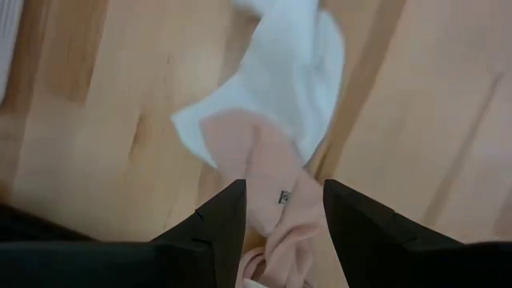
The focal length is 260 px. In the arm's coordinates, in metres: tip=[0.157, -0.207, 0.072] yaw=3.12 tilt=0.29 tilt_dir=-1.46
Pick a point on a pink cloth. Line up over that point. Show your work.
Pink cloth: at (275, 199)
Going straight down, the gripper lands at: (277, 169)
Offset right in the picture ≈ -0.002 m
Offset up in the picture ≈ -0.020 m
Picture right, in the arm's axes = (cos(yaw), sin(yaw)) = (cos(3.12), sin(3.12)) = (-1.000, 0.022)
Picture up, in the arm's axes = (-sin(yaw), cos(yaw)) = (-0.022, -1.000)
Move = offset right × picture right + offset up × picture up = -0.002 × (-1.000, 0.022) + (-0.020) × (-0.022, -1.000) = (0.002, 0.020) m
New position = tip + move = (0.157, -0.207) + (0.002, 0.020) = (0.159, -0.187) m
Distance to move = √(0.002² + 0.020²) = 0.02010 m
Lined up already (within 0.02 m)? 0.02010 ≥ 0.02, so no
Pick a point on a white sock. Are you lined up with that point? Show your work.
White sock: at (296, 72)
Going straight down, the gripper lands at: (277, 169)
Offset right in the picture ≈ 0.012 m
Offset up in the picture ≈ 0.061 m
Picture right, in the arm's axes = (cos(yaw), sin(yaw)) = (cos(3.12), sin(3.12)) = (-1.000, 0.022)
Picture up, in the arm's axes = (-sin(yaw), cos(yaw)) = (-0.022, -1.000)
Move = offset right × picture right + offset up × picture up = 0.012 × (-1.000, 0.022) + 0.061 × (-0.022, -1.000) = (-0.013, -0.061) m
New position = tip + move = (0.157, -0.207) + (-0.013, -0.061) = (0.144, -0.268) m
Distance to move = √((-0.013)² + (-0.061)²) = 0.062 m
Lined up (within 0.02 m)? 0.062 ≥ 0.02, so no
